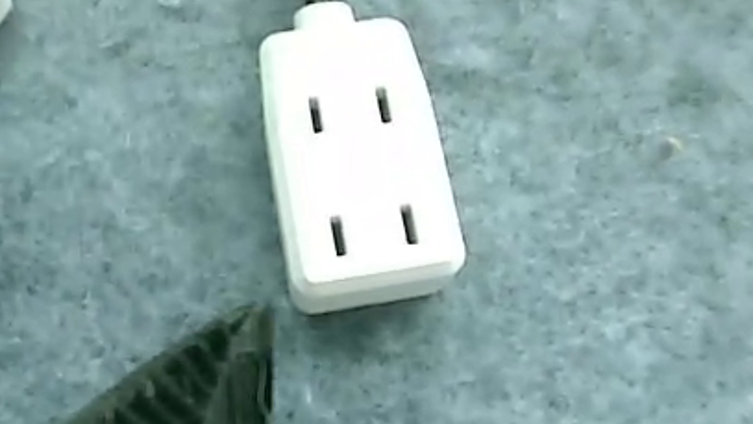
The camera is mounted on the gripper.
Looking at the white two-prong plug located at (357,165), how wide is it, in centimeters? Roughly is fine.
A grasp on the white two-prong plug located at (357,165) requires a jaw opening of about 3 cm.
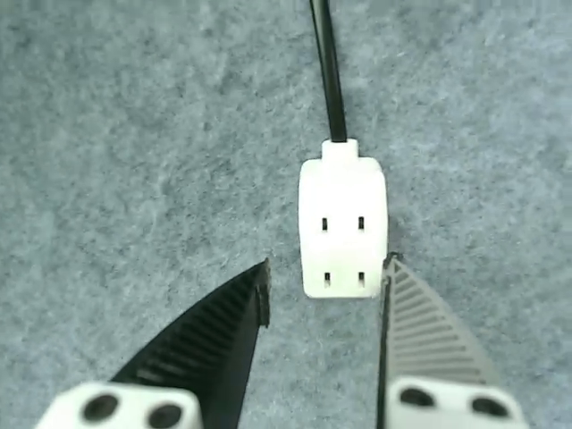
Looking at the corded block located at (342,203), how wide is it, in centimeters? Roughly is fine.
A grasp on the corded block located at (342,203) requires a jaw opening of about 3 cm.
